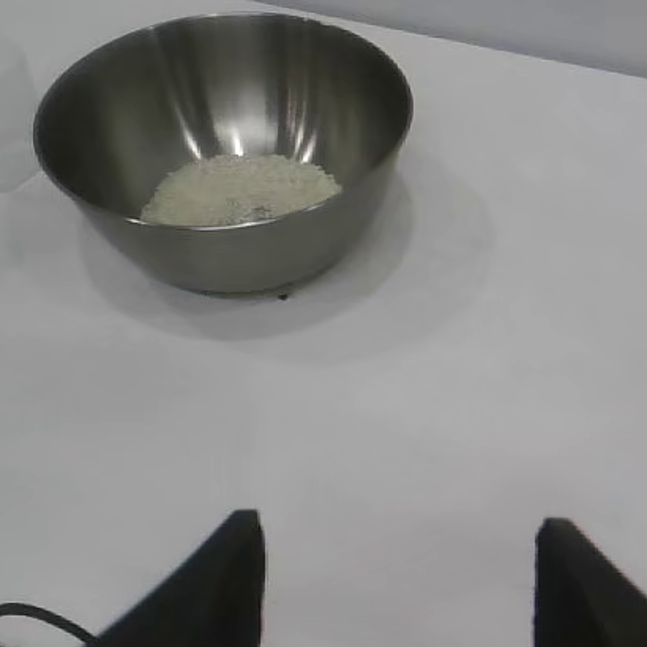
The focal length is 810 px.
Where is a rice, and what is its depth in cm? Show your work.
Pixel: (224, 190)
Edge pixels: (153, 194), (336, 183)
Apparent size = √((336 − 153)² + (194 − 183)²) = 183 px
Real size ≈ 11.0 cm
Depth = focal length × real size / apparent size = 810 × 11.0 / 183 = 48.7 cm
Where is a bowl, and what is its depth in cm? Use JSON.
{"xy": [183, 90], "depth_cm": 49.9}
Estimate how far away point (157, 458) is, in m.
0.399
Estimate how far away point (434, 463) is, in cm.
39.9
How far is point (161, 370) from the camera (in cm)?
43.4
